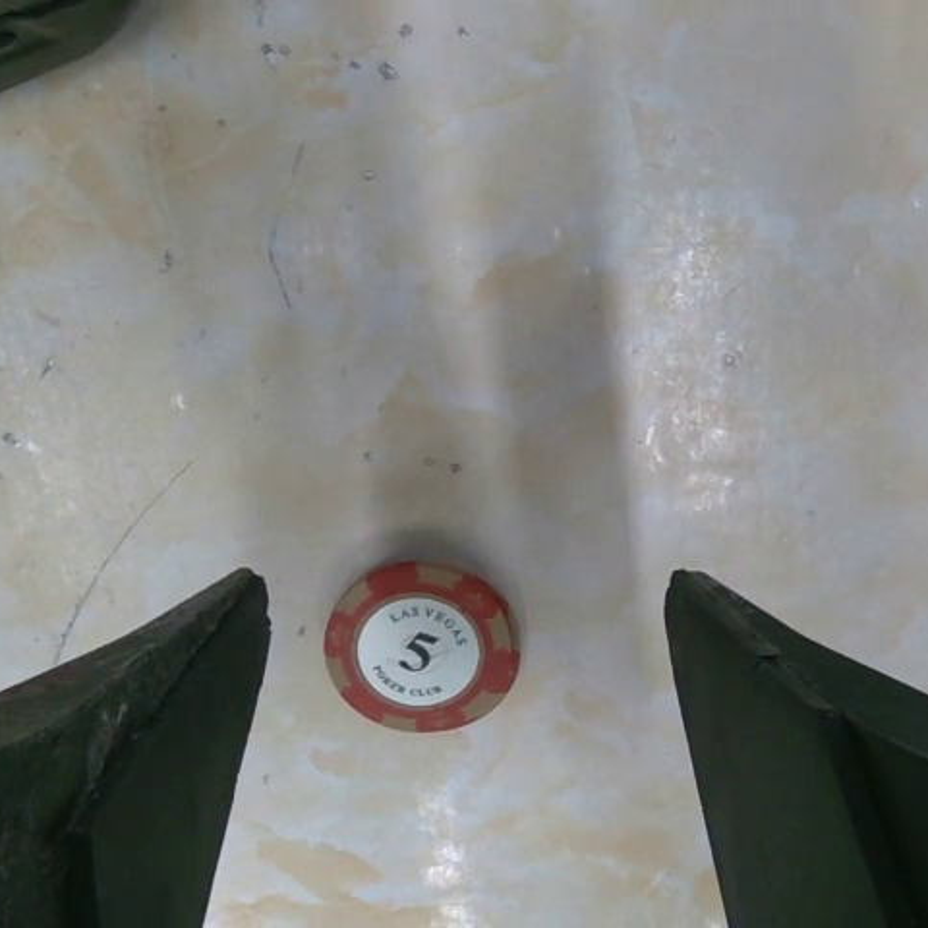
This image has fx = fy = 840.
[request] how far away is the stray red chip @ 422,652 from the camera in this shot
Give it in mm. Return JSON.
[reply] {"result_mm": 180}
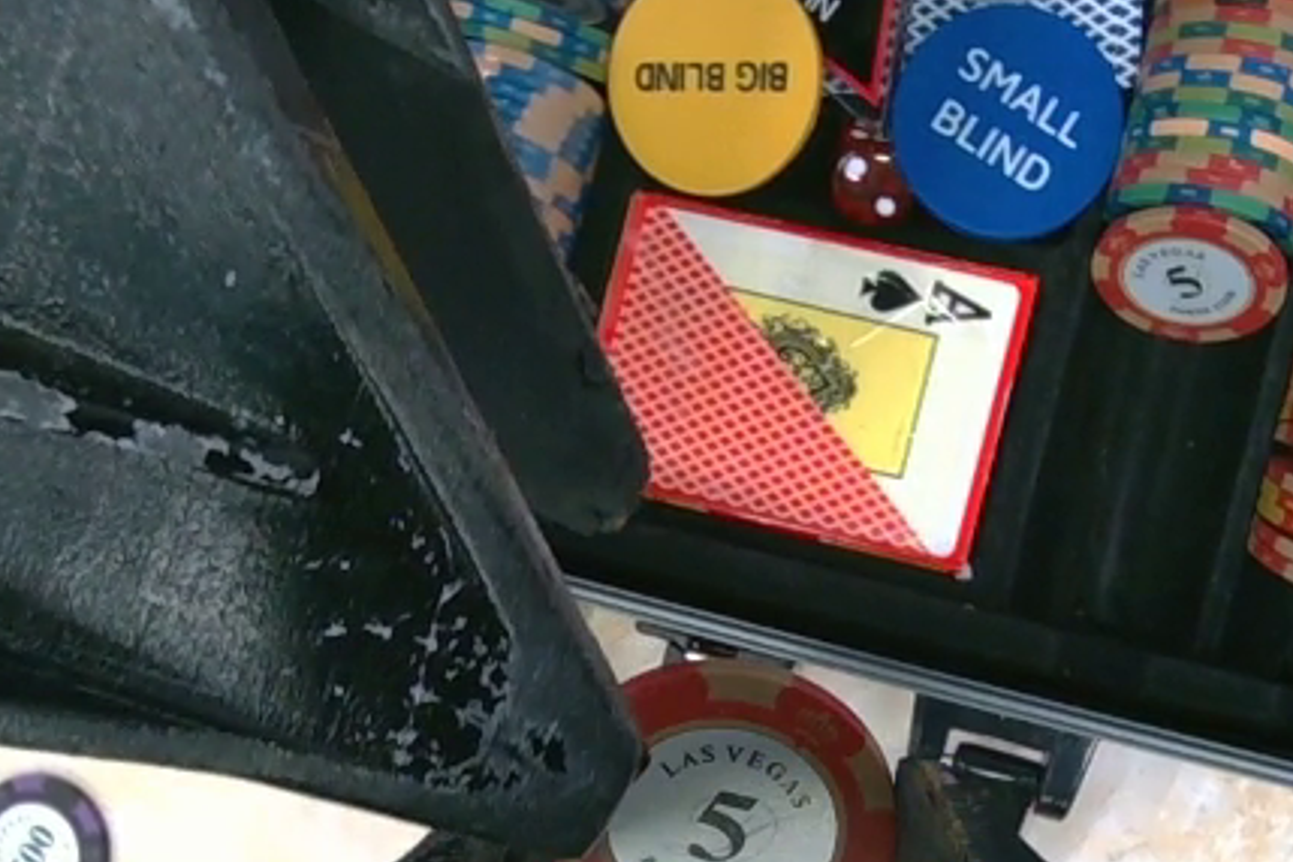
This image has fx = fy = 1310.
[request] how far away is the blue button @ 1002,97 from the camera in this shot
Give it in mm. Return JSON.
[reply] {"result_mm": 271}
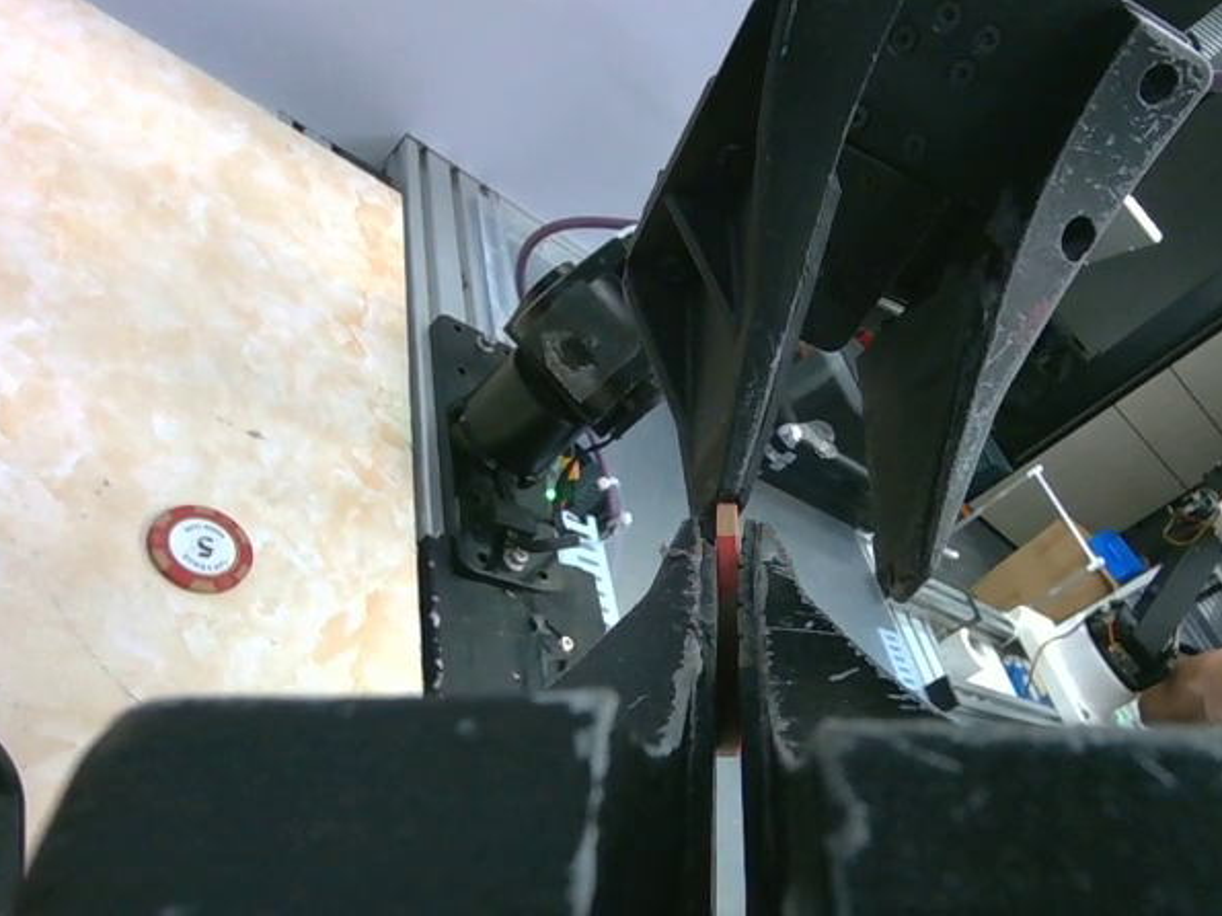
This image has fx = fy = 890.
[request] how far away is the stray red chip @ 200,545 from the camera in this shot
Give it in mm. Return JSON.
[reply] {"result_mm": 355}
